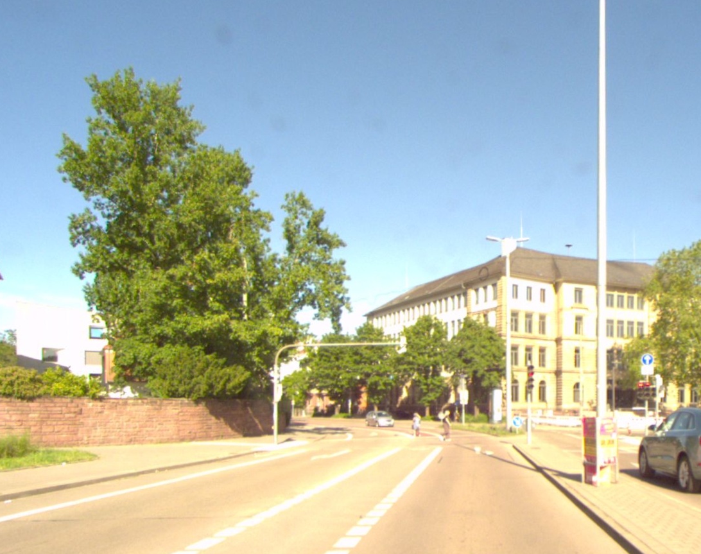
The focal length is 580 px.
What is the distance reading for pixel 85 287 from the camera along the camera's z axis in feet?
127

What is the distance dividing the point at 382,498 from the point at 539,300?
70.9 m

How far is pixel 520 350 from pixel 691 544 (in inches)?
2848

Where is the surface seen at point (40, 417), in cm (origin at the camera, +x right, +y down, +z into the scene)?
(-1259, 607, 2690)

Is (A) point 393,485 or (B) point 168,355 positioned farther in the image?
(B) point 168,355

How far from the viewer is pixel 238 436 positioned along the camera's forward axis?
1410 inches

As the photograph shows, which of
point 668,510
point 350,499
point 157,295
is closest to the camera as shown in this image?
point 668,510

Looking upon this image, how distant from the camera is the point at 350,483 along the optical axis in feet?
45.0

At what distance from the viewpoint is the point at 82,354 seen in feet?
282

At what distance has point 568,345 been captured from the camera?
75381 mm

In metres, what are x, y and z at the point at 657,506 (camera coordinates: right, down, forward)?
(4.67, 3.37, 7.75)

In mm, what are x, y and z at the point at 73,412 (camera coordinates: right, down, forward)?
(-11672, 6065, 27750)

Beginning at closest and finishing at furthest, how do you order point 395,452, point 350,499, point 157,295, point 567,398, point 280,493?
point 350,499
point 280,493
point 395,452
point 157,295
point 567,398

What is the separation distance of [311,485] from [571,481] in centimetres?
618

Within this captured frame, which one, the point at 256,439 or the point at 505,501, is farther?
the point at 256,439

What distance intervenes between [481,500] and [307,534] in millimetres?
3633

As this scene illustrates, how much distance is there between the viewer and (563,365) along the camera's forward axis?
74897mm

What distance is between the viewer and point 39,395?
89.0ft

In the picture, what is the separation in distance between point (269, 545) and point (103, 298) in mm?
34150

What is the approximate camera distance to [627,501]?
830 centimetres

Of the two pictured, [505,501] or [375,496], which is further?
[375,496]

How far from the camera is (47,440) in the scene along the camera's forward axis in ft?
88.2

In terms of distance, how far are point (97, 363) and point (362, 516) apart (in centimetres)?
8465
